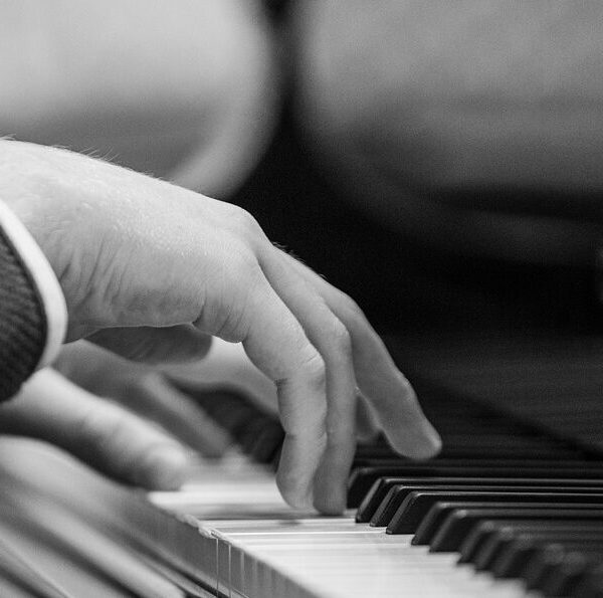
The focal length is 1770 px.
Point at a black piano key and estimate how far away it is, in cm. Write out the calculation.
Location: (542, 565)
Edges: (526, 587), (559, 545)
Span in pixels = √((559 − 526)² + (587 − 545)²) = 53 px
Actual span ≈ 1.5 cm
Distance from the camera = focal length × actual span / span in pixels = 1770 × 1.5 / 53 = 50.1 cm
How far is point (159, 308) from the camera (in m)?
0.59
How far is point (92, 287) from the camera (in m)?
0.58
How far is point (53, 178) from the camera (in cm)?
57.2
